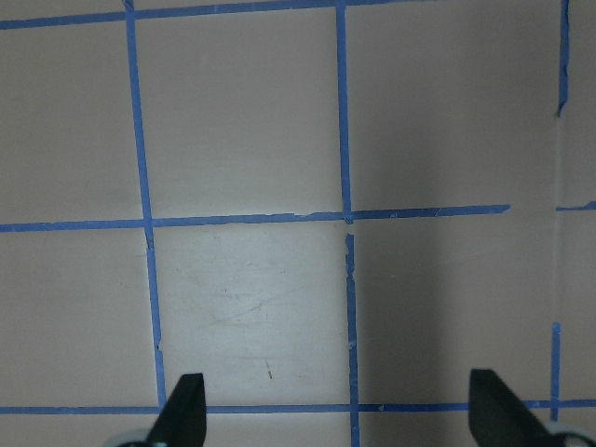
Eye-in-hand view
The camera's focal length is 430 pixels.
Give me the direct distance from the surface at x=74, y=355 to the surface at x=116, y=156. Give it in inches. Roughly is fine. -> About 10 in, straight-line.
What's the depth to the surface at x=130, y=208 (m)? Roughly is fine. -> Approximately 0.52 m.
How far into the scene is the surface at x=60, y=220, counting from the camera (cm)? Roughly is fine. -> Depth: 53 cm.
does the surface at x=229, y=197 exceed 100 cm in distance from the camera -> no
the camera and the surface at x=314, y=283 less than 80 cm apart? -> yes
